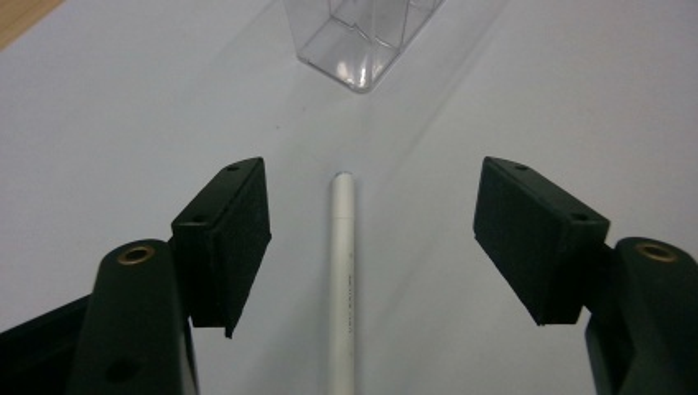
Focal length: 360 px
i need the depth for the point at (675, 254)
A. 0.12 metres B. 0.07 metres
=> B.
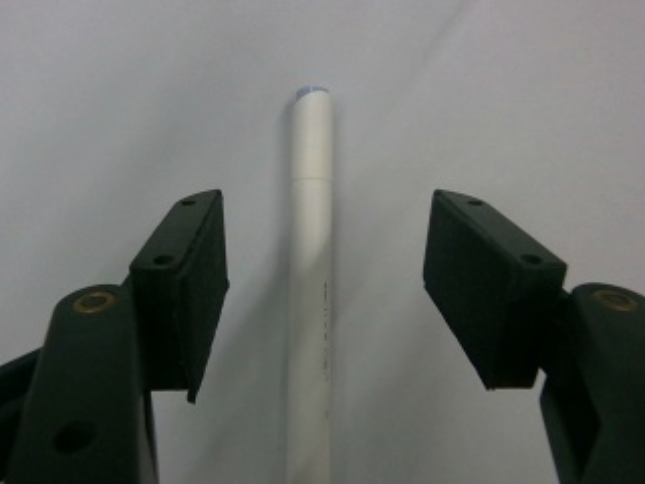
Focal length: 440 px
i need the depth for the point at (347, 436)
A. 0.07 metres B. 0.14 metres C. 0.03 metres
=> B.
